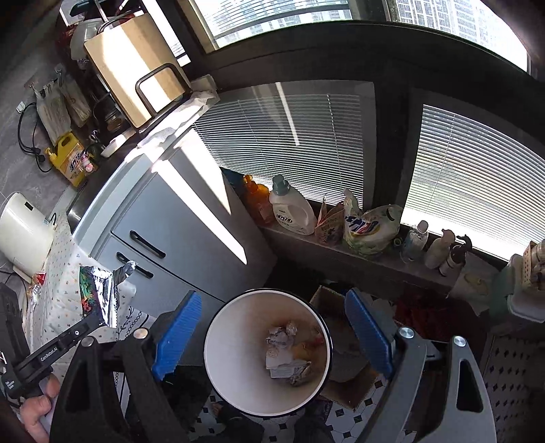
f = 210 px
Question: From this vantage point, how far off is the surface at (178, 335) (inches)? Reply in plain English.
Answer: In camera coordinates, the surface at (178, 335) has a depth of 3.2 in.

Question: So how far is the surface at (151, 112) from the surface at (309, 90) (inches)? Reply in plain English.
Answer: Measured in 3D, the distance from the surface at (151, 112) to the surface at (309, 90) is 15.0 in.

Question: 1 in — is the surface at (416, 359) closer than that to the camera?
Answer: no

